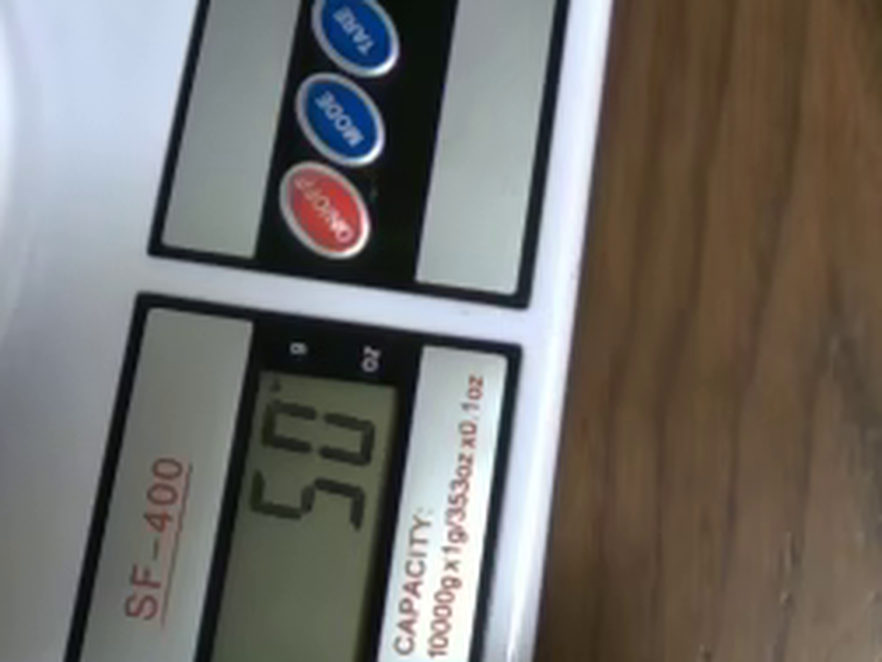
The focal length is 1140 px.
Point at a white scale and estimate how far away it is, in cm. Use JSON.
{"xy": [113, 495], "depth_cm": 15.8}
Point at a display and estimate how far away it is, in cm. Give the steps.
Pixel: (313, 471)
Edges: (229, 556), (367, 577)
Size in the image = sqrt((367 - 229)^2 + (577 - 556)^2) = 140 px
True size: about 1.9 cm
Depth = focal length * true size / size in the image = 1140 * 1.9 / 140 = 15.5 cm
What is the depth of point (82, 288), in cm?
16.3
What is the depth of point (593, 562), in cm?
17.3
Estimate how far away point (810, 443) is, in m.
0.17
